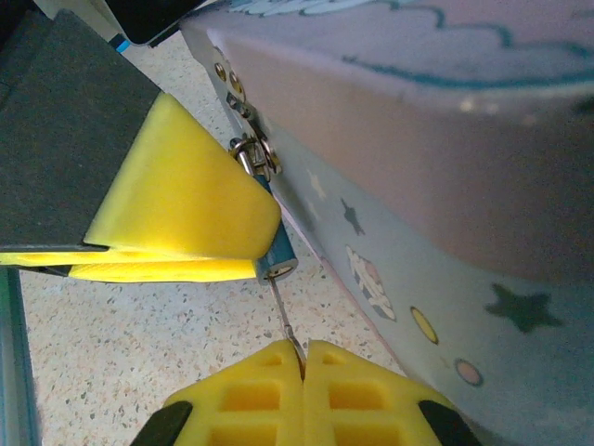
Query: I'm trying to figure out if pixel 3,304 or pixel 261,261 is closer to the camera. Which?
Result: pixel 261,261
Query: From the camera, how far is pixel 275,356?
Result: approx. 0.083 meters
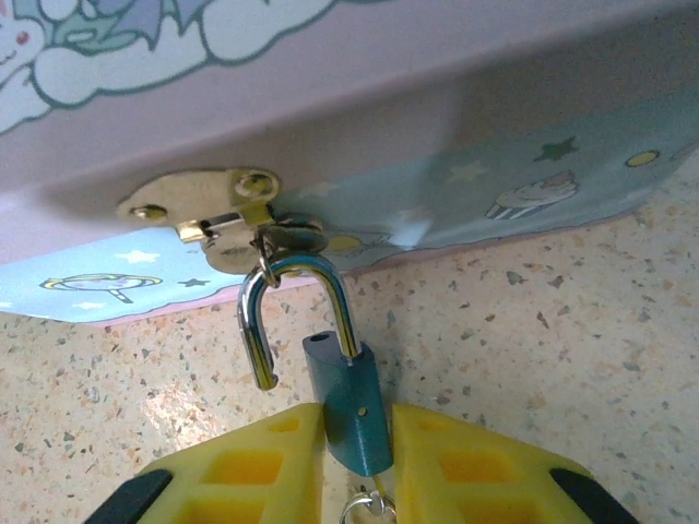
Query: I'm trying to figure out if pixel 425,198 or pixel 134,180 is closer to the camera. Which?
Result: pixel 134,180
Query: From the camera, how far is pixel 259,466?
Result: approx. 0.073 meters
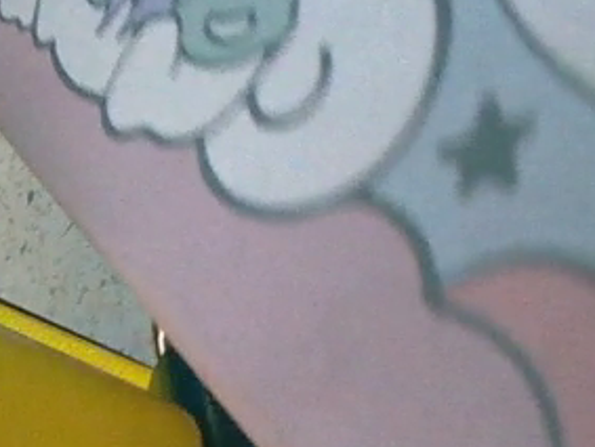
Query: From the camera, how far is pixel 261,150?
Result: approx. 0.067 meters
